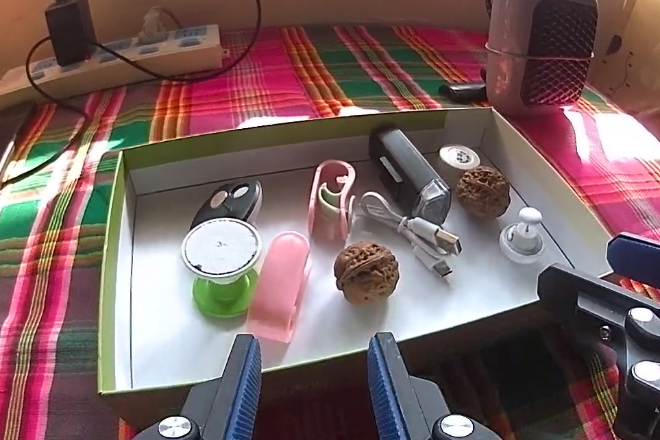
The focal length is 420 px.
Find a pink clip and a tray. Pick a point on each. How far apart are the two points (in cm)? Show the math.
Pink clip: pixel (284, 275), depth ≈ 17.4 cm
Tray: pixel (158, 346), depth ≈ 17.3 cm
Offset across the image ≈ 6.5 cm
Depth offset = 17.4 - 17.3 = 0.1 cm
Total distance = √(offset across the image² + depth offset²) = √(6.5² + 0.1²) = 6.5 cm
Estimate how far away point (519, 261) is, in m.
0.204
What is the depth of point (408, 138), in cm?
26.2
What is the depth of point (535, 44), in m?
0.271
